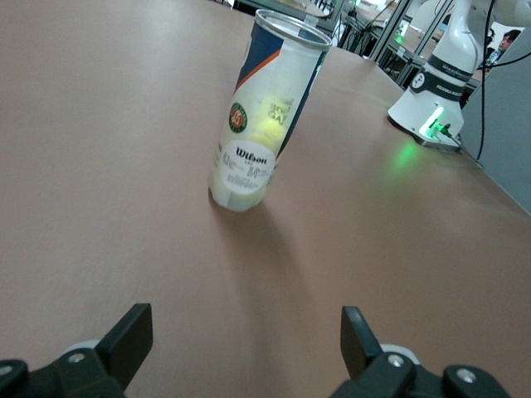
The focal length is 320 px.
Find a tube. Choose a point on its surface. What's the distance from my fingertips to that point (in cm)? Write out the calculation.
Where the fingertips would meet: at (247, 324), depth: about 16.4 cm
Tube: at (261, 116), depth: about 31.3 cm
Ahead = object depth - fingertip depth = 31.3 - 16.4 = 14.9 cm
Right of the fingertips: about 0.4 cm
Down from the fingertips: about -14.6 cm
Straight-line distance = sqrt(ahead^2 + right^2 + down^2) = sqrt(14.9^2 + 0.4^2 + (-14.6)^2) = 20.9 cm
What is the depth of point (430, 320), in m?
0.374
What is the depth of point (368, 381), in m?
0.090
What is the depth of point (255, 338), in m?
0.285
